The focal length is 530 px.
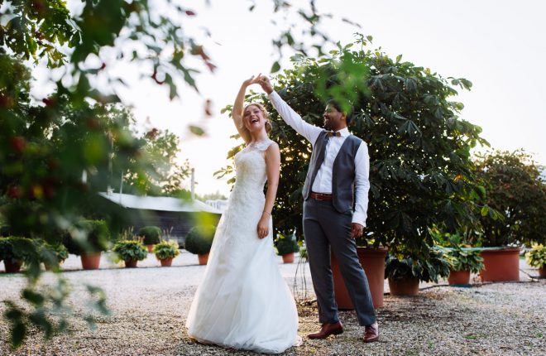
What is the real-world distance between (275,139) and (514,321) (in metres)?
2.89

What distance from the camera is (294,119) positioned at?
4.32 metres

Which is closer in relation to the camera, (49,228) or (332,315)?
(49,228)

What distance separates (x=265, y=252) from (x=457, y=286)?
18.4ft

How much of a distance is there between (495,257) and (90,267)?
9274mm

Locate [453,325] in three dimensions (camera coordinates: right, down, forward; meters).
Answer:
(1.60, 1.31, 4.73)

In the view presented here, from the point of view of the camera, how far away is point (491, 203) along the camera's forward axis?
9.98m

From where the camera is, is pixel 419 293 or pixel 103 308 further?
pixel 419 293

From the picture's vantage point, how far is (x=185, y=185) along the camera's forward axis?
101cm

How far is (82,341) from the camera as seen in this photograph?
3.91m

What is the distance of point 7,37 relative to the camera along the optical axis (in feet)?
11.7

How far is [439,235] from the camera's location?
28.1 feet

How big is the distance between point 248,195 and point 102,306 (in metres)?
3.02

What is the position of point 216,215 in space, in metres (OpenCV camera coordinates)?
(-0.11, 0.07, 1.03)

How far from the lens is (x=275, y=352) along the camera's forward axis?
351cm

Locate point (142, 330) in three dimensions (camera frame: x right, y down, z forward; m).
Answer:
(-1.09, 1.28, 4.46)

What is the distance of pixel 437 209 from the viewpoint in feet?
17.2

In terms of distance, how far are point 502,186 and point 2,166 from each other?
34.0ft

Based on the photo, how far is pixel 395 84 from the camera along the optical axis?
17.6ft

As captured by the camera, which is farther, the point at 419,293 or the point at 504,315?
the point at 419,293

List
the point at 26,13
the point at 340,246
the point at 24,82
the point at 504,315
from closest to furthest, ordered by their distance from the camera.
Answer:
the point at 24,82 → the point at 26,13 → the point at 340,246 → the point at 504,315

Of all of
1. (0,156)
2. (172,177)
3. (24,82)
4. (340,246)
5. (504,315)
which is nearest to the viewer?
(0,156)

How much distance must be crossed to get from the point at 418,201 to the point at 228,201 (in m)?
2.01
